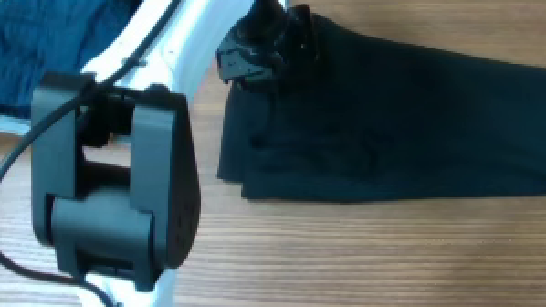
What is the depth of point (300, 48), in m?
0.83
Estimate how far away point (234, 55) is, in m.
0.83
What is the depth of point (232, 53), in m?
0.83
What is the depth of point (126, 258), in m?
0.54
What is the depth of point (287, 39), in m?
0.81
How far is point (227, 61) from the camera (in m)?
0.83
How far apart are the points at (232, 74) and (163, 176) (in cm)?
32.4
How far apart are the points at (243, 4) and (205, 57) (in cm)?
7.5
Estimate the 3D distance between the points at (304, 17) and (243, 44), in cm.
8.3
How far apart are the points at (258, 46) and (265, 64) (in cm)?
3.5
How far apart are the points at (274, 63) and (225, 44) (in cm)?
5.9
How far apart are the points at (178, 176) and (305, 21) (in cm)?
34.9
